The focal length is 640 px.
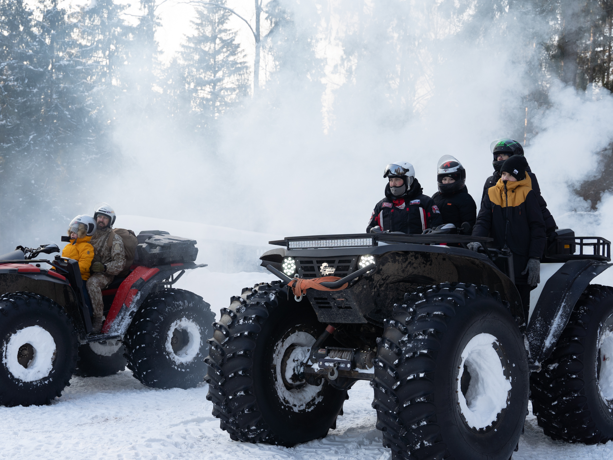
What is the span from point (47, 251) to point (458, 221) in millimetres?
4193

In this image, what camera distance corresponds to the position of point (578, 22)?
14.5 metres

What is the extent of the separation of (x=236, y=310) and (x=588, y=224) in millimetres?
12139

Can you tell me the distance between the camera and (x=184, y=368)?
6.55 metres

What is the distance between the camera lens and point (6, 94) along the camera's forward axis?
25563mm

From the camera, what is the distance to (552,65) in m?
14.5

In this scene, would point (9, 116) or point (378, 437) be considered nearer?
point (378, 437)

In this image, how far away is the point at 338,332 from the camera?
4293mm

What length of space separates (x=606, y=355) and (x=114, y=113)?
26.8 m

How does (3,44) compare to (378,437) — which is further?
(3,44)

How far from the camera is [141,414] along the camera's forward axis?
5.15 meters

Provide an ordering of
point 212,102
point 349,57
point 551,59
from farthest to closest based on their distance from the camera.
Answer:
point 212,102, point 349,57, point 551,59

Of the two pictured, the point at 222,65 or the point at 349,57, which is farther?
the point at 222,65

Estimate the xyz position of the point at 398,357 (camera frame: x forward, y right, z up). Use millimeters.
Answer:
(3221, 455, -637)

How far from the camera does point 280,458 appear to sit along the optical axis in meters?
3.73

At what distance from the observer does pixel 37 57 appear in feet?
88.7

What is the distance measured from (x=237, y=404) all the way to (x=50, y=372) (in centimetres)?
254

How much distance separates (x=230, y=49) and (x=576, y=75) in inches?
876

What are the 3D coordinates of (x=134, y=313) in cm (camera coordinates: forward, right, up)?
(648, -177, -86)

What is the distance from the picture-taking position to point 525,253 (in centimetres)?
454

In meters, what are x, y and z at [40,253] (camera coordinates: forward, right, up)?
(6.78, -2.88, -0.26)

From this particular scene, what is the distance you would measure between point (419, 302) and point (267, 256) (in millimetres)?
1115

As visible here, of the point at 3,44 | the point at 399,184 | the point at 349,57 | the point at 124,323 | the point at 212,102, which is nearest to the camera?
the point at 399,184
